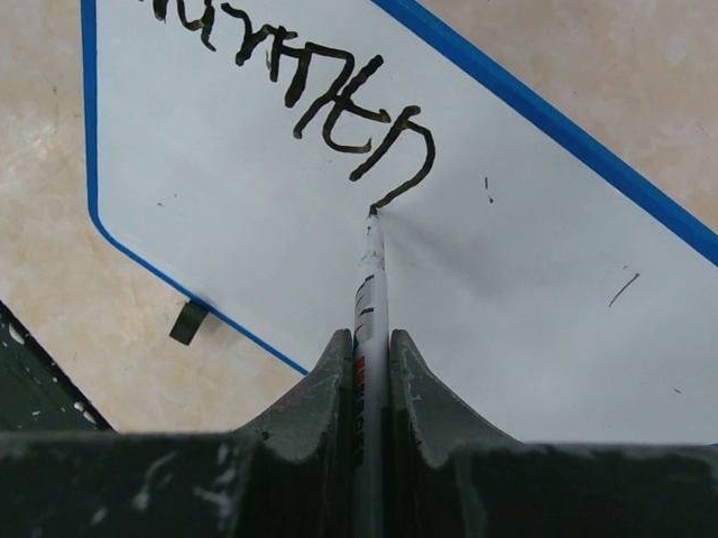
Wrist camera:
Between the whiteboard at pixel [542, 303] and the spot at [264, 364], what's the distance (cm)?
19.3cm

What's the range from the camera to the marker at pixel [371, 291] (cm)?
14.0cm

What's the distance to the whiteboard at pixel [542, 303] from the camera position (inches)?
7.3in

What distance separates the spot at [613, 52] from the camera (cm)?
30.9cm

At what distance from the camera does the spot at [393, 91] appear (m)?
0.149m

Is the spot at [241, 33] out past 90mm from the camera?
yes

